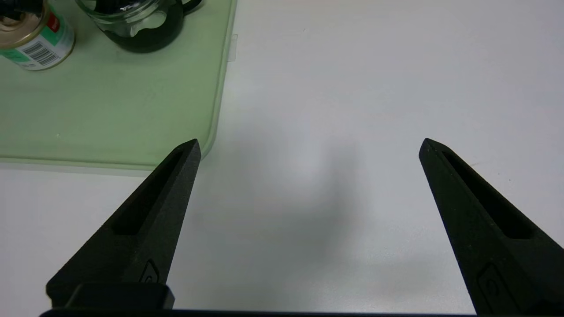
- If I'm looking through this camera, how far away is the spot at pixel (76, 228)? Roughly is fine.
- 22 cm.
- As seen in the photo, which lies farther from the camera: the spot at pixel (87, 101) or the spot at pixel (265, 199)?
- The spot at pixel (87, 101).
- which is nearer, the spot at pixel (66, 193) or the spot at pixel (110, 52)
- The spot at pixel (66, 193).
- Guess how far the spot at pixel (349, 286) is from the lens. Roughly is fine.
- 20 cm.
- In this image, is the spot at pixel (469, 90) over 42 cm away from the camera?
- No.
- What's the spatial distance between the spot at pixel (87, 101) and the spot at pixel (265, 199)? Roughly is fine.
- 18 cm.
